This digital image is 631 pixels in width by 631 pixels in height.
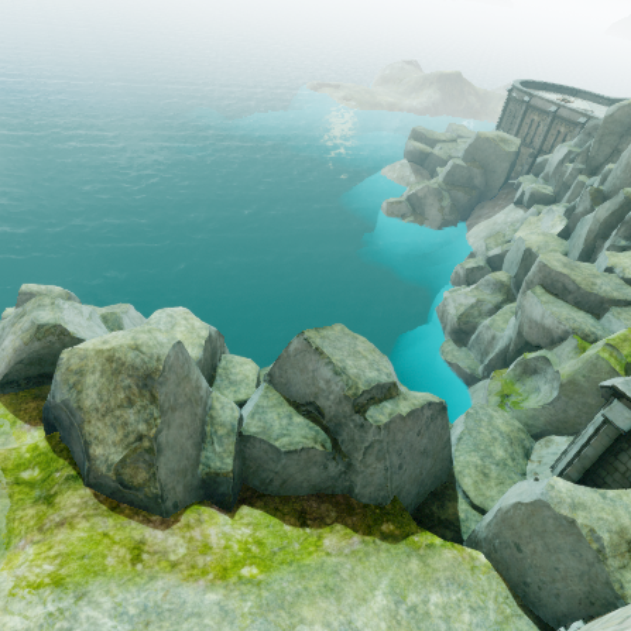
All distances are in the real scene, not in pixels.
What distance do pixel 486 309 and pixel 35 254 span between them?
4003 cm

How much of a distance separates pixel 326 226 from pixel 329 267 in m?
5.62

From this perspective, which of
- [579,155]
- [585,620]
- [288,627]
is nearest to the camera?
[288,627]

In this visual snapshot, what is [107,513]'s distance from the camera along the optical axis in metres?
12.1

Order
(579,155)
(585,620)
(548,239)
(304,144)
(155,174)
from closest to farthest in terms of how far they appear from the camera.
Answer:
(585,620), (548,239), (579,155), (155,174), (304,144)

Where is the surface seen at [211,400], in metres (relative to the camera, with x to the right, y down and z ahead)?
(-3.64, 3.00, 15.57)

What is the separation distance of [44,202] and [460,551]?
63.6 metres

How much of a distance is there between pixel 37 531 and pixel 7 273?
3585 centimetres

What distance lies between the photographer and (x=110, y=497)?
12.5 m

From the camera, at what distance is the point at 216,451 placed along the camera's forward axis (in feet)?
48.5

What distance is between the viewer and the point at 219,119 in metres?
78.5

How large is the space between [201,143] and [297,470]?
67.1 meters

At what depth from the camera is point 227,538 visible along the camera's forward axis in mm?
13113

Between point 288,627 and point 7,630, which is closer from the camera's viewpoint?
point 7,630

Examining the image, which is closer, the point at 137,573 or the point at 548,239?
the point at 137,573

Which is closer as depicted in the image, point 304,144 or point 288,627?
point 288,627

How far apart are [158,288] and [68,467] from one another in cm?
3341

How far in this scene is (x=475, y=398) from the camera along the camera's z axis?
27.3 metres

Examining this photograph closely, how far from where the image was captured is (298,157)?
72990mm

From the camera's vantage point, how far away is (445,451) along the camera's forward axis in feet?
60.1

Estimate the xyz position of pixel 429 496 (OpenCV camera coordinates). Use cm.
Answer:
(471, 747, 1789)

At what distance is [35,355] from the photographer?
16.3 meters

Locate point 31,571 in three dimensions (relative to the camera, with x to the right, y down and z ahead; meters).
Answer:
(-6.79, 6.13, 10.33)
